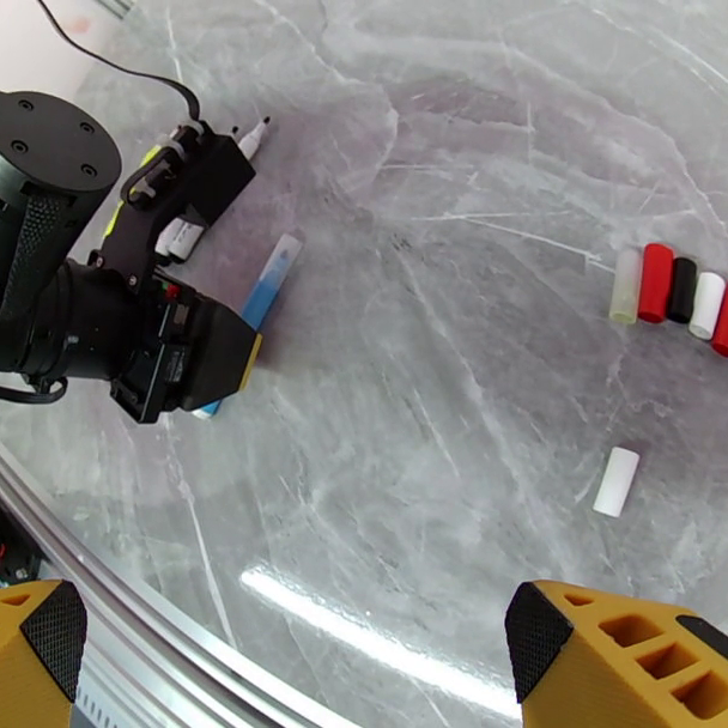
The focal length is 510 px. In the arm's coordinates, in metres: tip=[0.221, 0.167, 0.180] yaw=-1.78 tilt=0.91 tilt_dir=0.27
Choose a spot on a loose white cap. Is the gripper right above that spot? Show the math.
Loose white cap: pixel (617, 481)
Spot straight below the gripper: (474, 548)
Error right in the image ≈ 0.077 m
Error up in the image ≈ 0.024 m
Image right, in the arm's axes = (cos(yaw), sin(yaw)) = (cos(-1.78), sin(-1.78)) = (-0.208, -0.978)
Image up, in the arm's axes = (-sin(yaw), cos(yaw)) = (0.978, -0.208)
Move = error right × image right + error up × image up = 0.077 × (-0.208, -0.978) + 0.024 × (0.978, -0.208) = (0.007, -0.080) m
Target = tip + move = (0.221, 0.167) + (0.007, -0.080) = (0.228, 0.087) m
Distance to move = √(0.007² + (-0.080)²) = 0.080 m
Lined up (within 0.02 m)? 0.080 ≥ 0.02, so no
